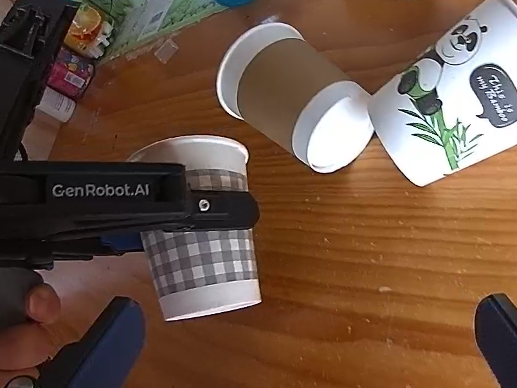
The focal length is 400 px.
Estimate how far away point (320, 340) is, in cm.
20.8
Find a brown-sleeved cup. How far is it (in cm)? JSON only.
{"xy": [286, 92], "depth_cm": 20.6}
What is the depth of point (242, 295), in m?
0.164
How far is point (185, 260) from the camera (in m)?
0.159
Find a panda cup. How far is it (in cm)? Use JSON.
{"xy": [473, 89], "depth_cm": 14.8}
